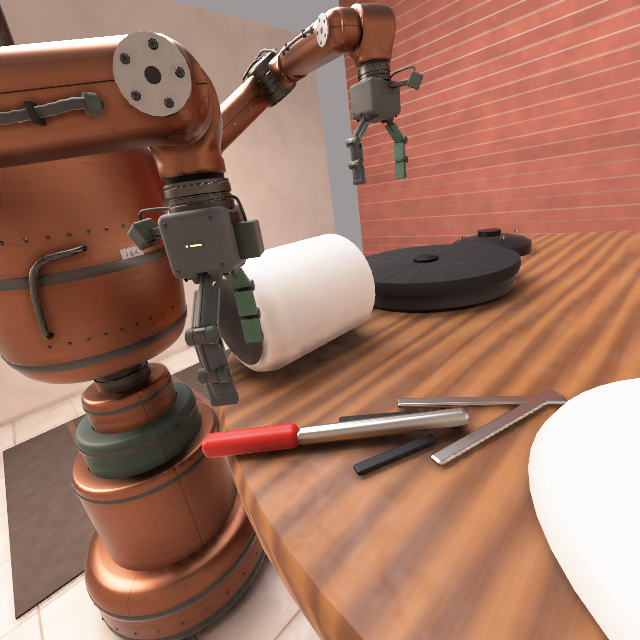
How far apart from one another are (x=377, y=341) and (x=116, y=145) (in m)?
0.558

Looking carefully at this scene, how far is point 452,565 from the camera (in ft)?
0.924

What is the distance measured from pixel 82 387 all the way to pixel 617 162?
11.903 feet

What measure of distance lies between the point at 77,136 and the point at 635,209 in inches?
105.87

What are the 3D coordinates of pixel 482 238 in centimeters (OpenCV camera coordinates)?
(59.9, -30.0, 123.9)

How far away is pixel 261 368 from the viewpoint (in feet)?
1.982

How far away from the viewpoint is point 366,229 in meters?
3.361

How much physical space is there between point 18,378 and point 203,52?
258.0cm

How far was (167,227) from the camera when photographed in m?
0.300

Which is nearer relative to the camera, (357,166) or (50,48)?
(50,48)

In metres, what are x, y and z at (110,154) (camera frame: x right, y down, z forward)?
(-0.379, -0.300, 0.609)

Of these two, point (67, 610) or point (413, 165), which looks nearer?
point (67, 610)

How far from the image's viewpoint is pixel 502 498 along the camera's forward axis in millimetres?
332

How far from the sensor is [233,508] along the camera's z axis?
1.005 m

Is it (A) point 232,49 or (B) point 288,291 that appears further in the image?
(A) point 232,49

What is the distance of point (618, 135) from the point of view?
1899 mm

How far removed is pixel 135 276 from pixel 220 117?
0.477m

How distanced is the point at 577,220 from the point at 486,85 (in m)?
1.081

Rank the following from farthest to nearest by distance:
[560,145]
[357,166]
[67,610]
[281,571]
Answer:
[560,145] > [67,610] > [357,166] > [281,571]

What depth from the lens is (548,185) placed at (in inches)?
86.71

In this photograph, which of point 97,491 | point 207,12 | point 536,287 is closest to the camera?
point 97,491

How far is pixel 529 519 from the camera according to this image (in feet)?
1.012

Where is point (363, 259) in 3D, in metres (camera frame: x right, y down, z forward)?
(0.087, -0.121, 0.675)
